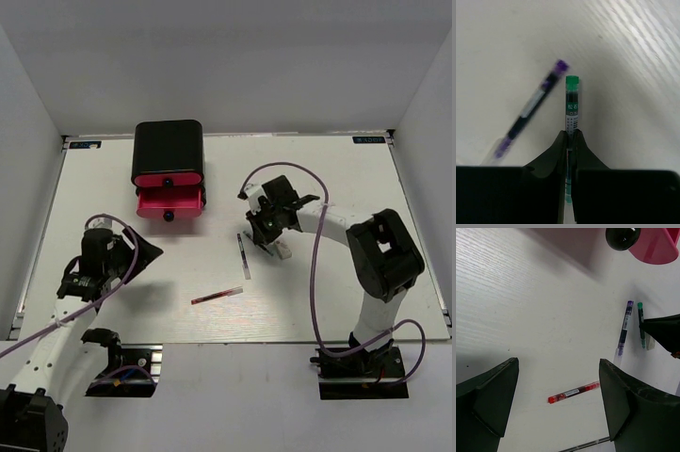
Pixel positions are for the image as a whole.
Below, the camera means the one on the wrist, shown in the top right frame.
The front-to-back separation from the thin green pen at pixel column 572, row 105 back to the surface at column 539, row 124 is 3.3 centimetres.
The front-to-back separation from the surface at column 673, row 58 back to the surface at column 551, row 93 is 2.9 centimetres.
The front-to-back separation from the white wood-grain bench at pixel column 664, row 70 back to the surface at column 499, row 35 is 2.2 centimetres.
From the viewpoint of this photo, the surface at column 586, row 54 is 14.2 centimetres away.
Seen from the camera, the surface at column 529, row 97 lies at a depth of 16.3 centimetres.
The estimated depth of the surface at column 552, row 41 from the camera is 14.5 centimetres.
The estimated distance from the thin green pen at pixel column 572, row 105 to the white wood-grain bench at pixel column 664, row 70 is 7.3 centimetres.
